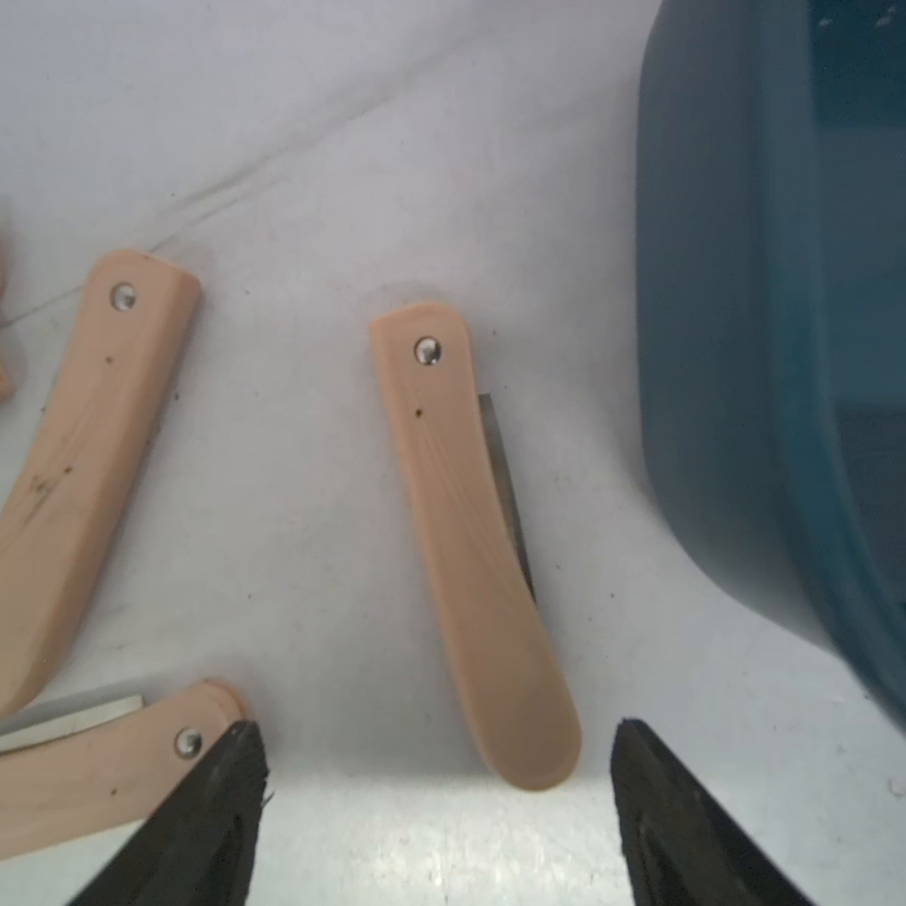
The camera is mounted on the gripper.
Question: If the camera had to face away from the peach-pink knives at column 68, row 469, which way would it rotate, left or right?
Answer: Right.

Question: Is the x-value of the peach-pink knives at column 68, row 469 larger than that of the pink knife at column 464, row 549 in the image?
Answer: No.

